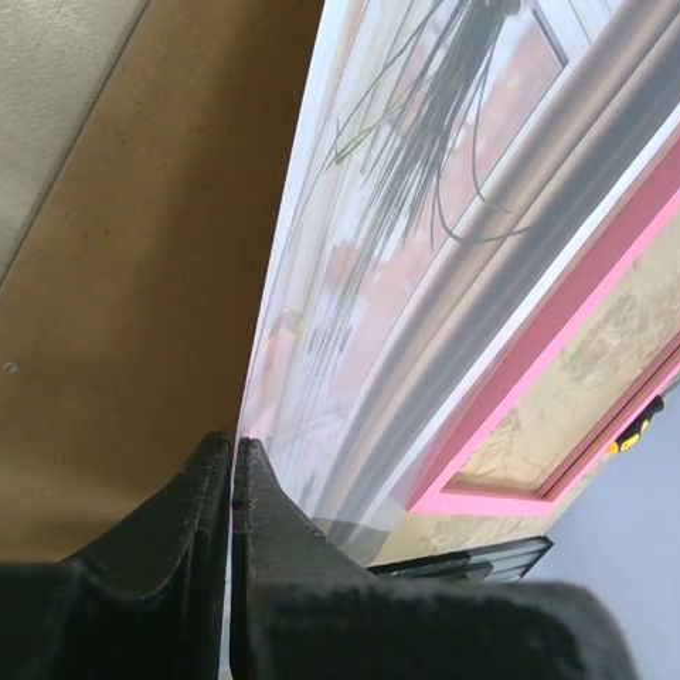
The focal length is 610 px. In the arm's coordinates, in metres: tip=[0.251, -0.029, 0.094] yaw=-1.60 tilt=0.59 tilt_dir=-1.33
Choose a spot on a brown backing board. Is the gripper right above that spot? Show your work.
Brown backing board: at (109, 284)
Spot straight below the gripper: (111, 288)
Offset right in the image ~ 0.000 m
Offset up in the image ~ 0.001 m
Image right, in the arm's axes = (cos(yaw), sin(yaw)) = (cos(-1.60), sin(-1.60)) = (-0.029, -1.000)
Image up, in the arm's axes = (-sin(yaw), cos(yaw)) = (1.000, -0.029)
Move = offset right * image right + offset up * image up = 0.000 * (-0.029, -1.000) + 0.001 * (1.000, -0.029) = (0.001, 0.000) m
Goal = tip + move = (0.251, -0.029) + (0.001, 0.000) = (0.252, -0.029) m
Distance to move = sqrt(0.001**2 + 0.000**2) = 0.001 m
Lined up (within 0.02 m)? 0.001 < 0.02, so yes
